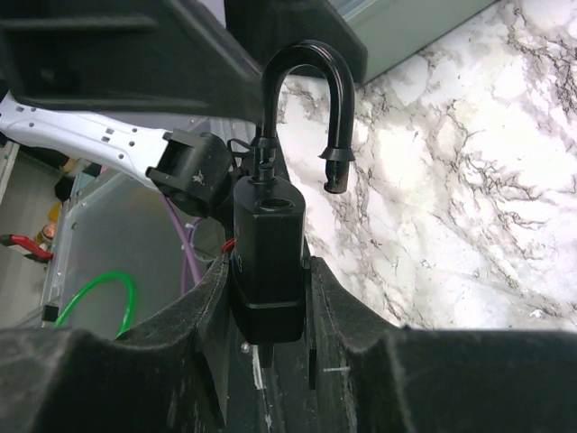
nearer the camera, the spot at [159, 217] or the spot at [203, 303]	the spot at [203, 303]
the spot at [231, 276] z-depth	12.3 cm
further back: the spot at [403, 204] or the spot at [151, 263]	the spot at [151, 263]
